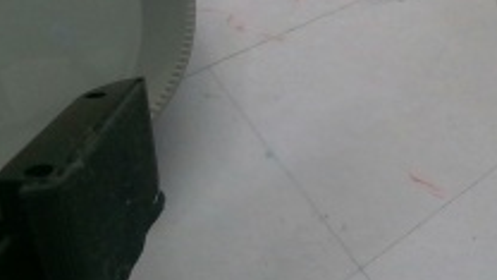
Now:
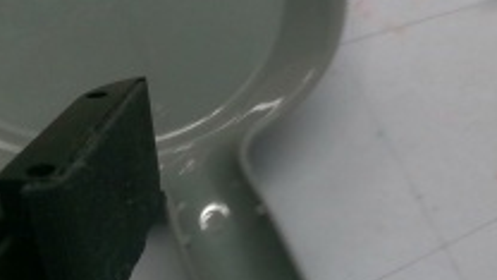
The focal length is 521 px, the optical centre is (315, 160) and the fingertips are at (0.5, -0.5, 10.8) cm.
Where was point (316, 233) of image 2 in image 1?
out of view
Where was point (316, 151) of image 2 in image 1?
[195, 186]
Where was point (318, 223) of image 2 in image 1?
[207, 269]
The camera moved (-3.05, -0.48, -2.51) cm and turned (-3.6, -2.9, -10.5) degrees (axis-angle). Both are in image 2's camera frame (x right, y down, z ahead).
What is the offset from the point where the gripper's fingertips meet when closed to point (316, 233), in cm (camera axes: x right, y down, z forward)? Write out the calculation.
In image 1: out of view, so can't triangulate
Estimated depth ≈ 18.3 cm
Right of the camera = (x − centre x) × depth ÷ focal length = (316 − 315) × 18.3 ÷ 521 = 0.0 cm
Down from the camera = (y − centre y) × depth ÷ focal length = (233 − 160) × 18.3 ÷ 521 = 2.6 cm
Offset = (right, down, depth) − fingertips = (0.0, 2.6, 18.3) − (0.5, -0.5, 10.8) = (-0.5, 3.1, 7.5) cm
Is that point where the fingertips would close? no
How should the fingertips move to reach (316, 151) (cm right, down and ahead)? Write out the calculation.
In image 1: (195, 186)
Lens distortion: small
Without the rotation = (195, 186) rotated by (3.6, 2.9, 10.5) degrees = (223, 134)
Disparity in x = 223 − 316 = -93 px
Pixels from centre = 223 − 315 = -92 px
Depth = (focal length × move right − pixels from centre × move ahead) ÷ disparity = (521 × (-3.05) − (-92) × (-2.51)) ÷ (-93) = (-1589.05 − 230.92) ÷ (-93) = -1819.97 ÷ (-93) = 19.6 cm
Right of the camera = (x − centre x) × depth ÷ focal length = (316 − 315) × 19.6 ÷ 521 = 0.0 cm
Down from the camera = (y − centre y) × depth ÷ focal length = (151 − 160) × 19.6 ÷ 521 = -0.3 cm
Offset = (right, down, depth) − fingertips = (0.0, -0.3, 19.6) − (0.5, -0.5, 10.8) = (-0.5, 0.2, 8.8) cm
Is that point where the fingertips would close? no
